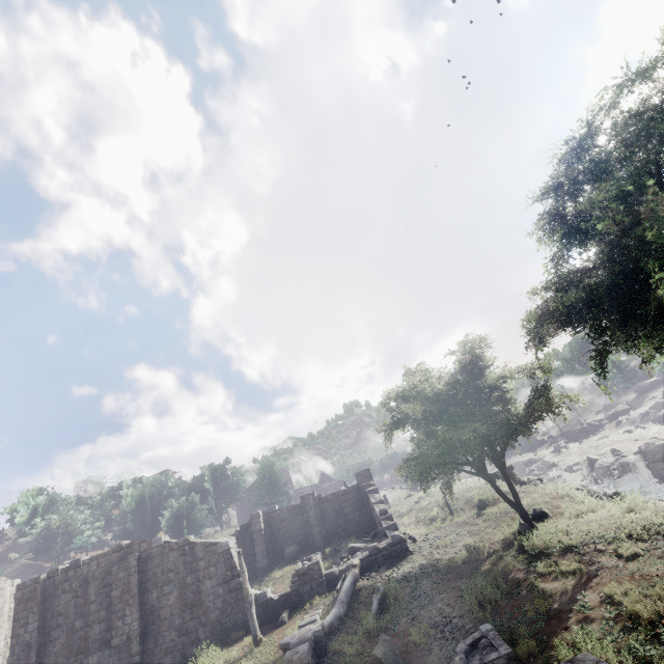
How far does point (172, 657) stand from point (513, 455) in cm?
8157

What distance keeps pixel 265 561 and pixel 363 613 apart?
45.4 ft

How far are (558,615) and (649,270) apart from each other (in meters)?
9.35

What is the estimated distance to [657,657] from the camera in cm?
633

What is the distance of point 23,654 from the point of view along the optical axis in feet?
53.3

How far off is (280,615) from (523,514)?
12833 millimetres

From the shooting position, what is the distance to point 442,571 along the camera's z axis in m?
14.4

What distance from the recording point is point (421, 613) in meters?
11.7

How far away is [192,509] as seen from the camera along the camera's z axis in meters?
44.8

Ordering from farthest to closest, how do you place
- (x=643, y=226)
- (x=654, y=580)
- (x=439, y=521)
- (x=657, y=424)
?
(x=657, y=424), (x=439, y=521), (x=654, y=580), (x=643, y=226)

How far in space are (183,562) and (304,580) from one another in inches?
266

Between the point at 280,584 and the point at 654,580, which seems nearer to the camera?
the point at 654,580

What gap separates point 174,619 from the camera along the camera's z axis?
16.8 metres

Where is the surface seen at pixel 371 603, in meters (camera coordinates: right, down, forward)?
(1.69, 11.50, 14.07)

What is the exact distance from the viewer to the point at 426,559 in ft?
52.9

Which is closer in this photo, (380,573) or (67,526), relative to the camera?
(380,573)

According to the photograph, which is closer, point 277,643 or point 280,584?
point 277,643

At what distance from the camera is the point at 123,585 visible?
17312 millimetres

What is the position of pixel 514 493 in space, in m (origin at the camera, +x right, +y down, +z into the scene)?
(8.62, 7.64, 15.72)

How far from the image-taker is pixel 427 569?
1523cm

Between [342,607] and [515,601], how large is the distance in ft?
23.5

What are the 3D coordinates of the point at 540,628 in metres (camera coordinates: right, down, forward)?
(5.54, 7.88, 8.84)

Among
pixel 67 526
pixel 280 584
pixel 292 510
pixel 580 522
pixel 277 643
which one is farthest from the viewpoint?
pixel 67 526
